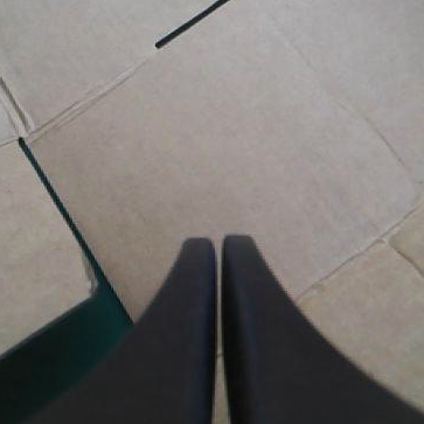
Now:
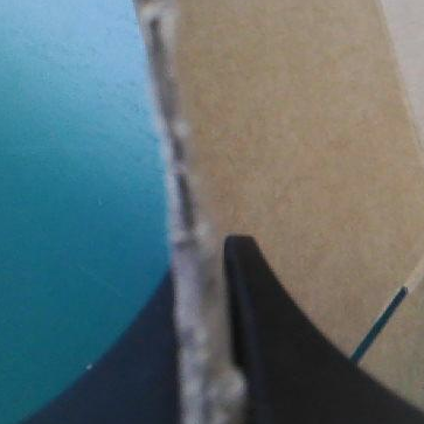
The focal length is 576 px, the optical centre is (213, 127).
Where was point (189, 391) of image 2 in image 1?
on the gripper
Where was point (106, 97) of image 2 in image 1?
out of view
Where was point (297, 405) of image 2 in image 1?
on the gripper
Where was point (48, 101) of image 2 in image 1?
out of view
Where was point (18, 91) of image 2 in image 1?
out of view
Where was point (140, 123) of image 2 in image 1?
out of view
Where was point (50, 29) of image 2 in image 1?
out of view
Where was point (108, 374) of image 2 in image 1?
on the gripper
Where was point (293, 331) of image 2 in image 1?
on the gripper
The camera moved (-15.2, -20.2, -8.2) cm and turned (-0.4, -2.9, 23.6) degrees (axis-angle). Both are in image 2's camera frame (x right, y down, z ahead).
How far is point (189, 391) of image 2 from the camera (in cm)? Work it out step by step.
Match in image 1: it moves with the camera, so can't triangulate
Estimated depth ≈ 6.8 cm
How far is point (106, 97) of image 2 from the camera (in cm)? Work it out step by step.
Match in image 1: out of view, so can't triangulate
Estimated depth ≈ 38.1 cm
